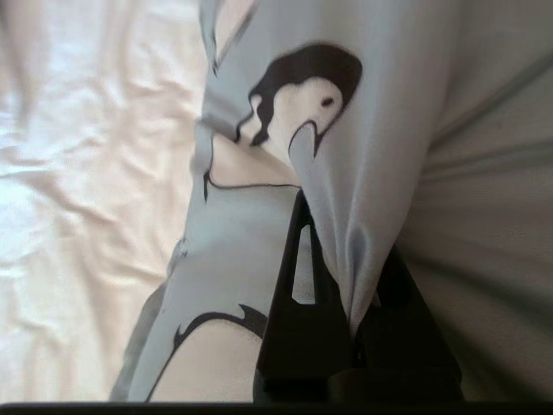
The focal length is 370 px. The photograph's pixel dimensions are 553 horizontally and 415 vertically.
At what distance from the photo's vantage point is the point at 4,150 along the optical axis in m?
0.765

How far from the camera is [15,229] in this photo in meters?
0.699

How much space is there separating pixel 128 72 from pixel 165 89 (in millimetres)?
97

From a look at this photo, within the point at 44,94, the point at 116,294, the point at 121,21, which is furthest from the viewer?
the point at 44,94

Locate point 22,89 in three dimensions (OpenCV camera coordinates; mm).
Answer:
(-485, -227, 750)

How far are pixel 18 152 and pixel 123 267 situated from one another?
1.279 ft

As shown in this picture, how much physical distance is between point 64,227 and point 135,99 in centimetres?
23.6

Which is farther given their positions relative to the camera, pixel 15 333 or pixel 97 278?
pixel 15 333

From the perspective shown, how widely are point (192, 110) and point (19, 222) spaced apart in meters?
0.421

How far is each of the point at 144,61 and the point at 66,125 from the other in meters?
0.199

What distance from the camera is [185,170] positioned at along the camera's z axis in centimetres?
49.4

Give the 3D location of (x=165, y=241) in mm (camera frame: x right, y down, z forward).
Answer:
(-142, 44, 491)

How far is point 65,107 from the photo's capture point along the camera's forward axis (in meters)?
0.678

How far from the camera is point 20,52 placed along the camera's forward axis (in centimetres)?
77.0

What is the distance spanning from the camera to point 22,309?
64.5 cm

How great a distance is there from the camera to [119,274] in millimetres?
529

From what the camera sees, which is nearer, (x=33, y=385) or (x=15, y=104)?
(x=33, y=385)

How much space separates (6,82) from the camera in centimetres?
75.4

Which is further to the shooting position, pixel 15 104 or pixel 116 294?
pixel 15 104

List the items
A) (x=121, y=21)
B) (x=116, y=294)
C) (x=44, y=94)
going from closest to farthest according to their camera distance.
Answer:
(x=116, y=294)
(x=121, y=21)
(x=44, y=94)

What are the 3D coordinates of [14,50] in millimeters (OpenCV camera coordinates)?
(-512, -308, 769)

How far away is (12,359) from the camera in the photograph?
2.079 feet

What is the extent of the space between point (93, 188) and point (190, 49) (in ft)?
0.849
